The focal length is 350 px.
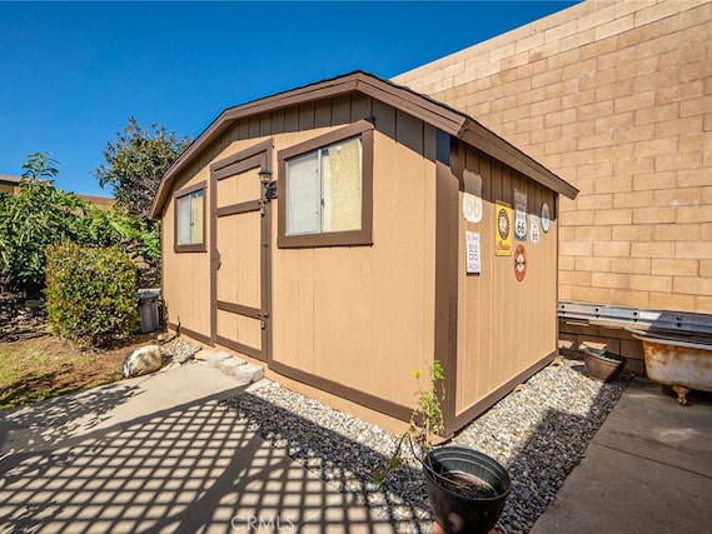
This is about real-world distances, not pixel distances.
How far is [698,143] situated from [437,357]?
4.27 m

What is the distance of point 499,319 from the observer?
3.63 metres

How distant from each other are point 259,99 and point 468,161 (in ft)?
8.75

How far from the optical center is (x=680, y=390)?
3.95 metres

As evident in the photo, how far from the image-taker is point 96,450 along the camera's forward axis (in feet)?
8.88

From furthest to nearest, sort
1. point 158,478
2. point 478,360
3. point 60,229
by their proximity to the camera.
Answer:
point 60,229 → point 478,360 → point 158,478

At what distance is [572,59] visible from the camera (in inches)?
203

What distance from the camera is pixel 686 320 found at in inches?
165

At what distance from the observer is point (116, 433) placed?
9.78ft

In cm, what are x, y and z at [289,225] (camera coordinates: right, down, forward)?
(-78, -48, 403)

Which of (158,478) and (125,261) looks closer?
(158,478)

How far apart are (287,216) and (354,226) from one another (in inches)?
42.1

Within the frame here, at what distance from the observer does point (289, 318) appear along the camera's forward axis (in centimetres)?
407

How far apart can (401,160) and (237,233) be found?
286 cm

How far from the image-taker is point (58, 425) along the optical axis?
10.1 ft

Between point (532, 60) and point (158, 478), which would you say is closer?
point (158, 478)

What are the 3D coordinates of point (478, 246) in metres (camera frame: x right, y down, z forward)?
(1.07, -0.18, 3.16)

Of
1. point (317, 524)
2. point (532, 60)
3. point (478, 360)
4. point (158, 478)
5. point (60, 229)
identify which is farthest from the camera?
point (60, 229)

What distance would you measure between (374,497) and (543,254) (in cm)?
378

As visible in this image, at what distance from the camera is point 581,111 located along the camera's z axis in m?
5.11

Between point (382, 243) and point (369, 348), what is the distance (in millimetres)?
973

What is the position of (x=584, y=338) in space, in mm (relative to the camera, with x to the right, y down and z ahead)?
(3336, 1043, 5329)

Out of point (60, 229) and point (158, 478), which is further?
point (60, 229)
